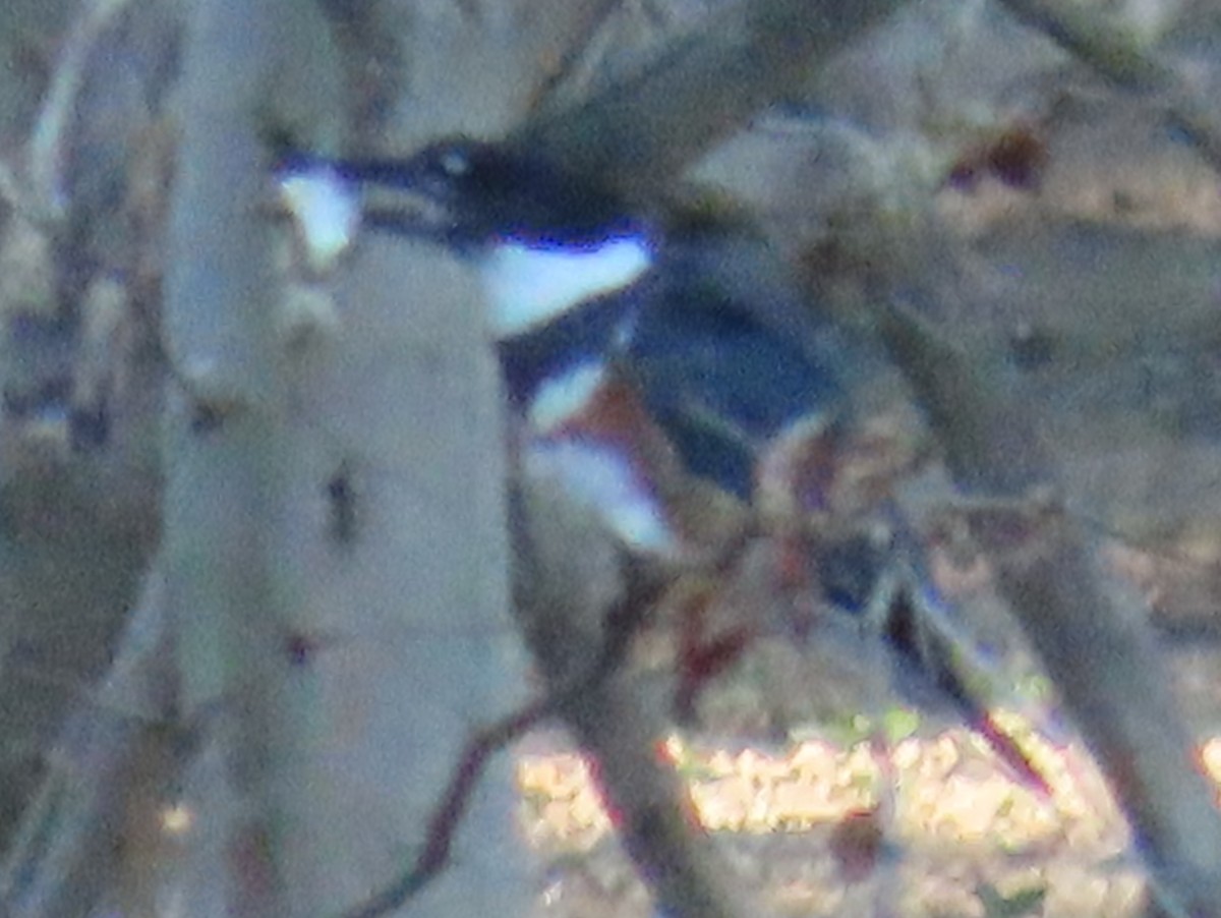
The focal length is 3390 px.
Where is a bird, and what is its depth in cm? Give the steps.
Pixel: (654, 364)
Edges: (282, 157), (1039, 779)
Size in pixels = √((1039 − 282)² + (779 − 157)²) = 980 px
Actual size ≈ 30.0 cm
Distance from the camera = focal length × actual size ÷ size in pixels = 3390 × 30.0 ÷ 980 = 103.8 cm
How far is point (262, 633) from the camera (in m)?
1.041
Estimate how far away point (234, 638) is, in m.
1.041
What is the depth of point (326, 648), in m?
1.044
